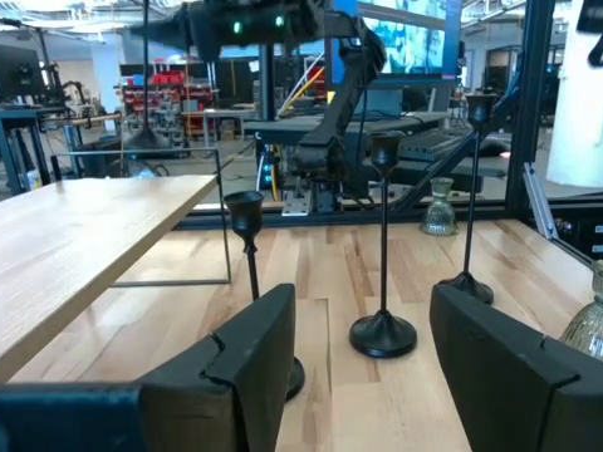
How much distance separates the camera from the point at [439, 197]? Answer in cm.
65.7
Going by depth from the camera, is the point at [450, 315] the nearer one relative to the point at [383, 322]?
Yes
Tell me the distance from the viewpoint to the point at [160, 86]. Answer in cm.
319.4
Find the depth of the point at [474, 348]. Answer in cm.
7.9
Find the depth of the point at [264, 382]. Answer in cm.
7.3
